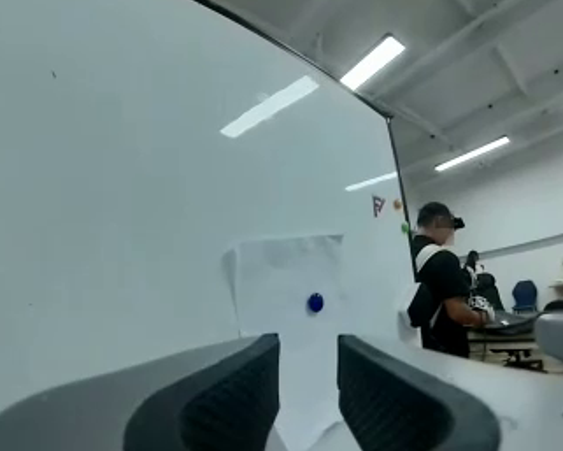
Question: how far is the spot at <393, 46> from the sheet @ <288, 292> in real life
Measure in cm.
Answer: 210.0

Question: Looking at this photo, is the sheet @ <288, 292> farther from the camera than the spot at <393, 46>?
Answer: no

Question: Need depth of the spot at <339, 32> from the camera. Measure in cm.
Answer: 243.6

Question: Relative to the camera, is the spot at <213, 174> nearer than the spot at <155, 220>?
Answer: no

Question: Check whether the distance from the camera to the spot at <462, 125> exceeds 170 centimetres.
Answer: yes

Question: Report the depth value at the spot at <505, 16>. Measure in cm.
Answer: 169.2

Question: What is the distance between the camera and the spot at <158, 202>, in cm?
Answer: 30.3

